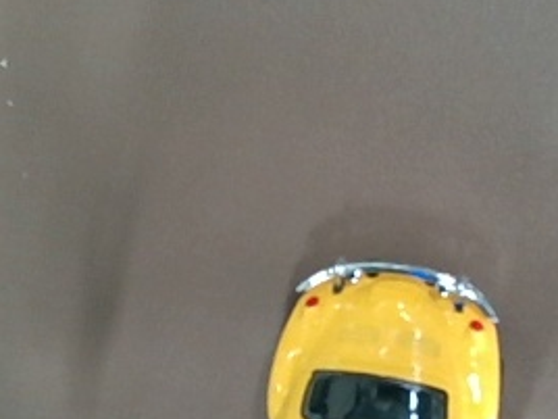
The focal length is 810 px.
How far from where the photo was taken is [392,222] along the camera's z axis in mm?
169

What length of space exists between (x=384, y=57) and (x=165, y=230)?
0.198 feet

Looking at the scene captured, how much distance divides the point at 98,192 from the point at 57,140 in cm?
1.5

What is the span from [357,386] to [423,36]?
7.1 centimetres

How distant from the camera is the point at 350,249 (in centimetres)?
17.2

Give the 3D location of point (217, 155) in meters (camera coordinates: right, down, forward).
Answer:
(-0.013, -0.011, 0.178)

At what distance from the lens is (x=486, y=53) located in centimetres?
16.3

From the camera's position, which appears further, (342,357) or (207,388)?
(207,388)

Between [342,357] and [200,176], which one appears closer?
[342,357]

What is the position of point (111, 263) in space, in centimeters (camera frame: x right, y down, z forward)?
(-3.8, 1.3, 18.5)

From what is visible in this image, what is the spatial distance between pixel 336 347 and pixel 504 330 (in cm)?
3.9

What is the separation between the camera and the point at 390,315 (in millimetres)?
153

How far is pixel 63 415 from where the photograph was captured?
0.191 m

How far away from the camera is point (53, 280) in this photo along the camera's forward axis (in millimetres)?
189

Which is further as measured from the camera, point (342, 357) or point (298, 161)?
point (298, 161)

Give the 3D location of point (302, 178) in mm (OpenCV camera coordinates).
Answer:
(5, -6, 174)

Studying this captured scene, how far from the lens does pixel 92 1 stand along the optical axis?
18.2 centimetres

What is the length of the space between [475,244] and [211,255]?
0.188 ft

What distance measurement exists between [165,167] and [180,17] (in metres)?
0.032

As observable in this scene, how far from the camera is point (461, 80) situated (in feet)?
0.539

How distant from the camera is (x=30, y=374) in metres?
0.193
